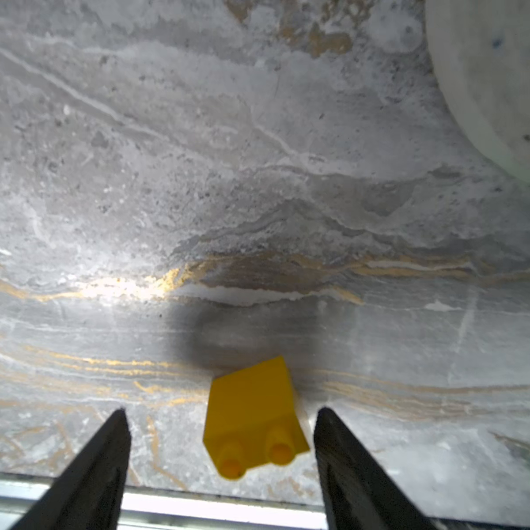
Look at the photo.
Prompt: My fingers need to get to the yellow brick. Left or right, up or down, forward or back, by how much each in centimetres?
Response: Estimate: 0.9 cm right, 0.2 cm down and 0.0 cm back.

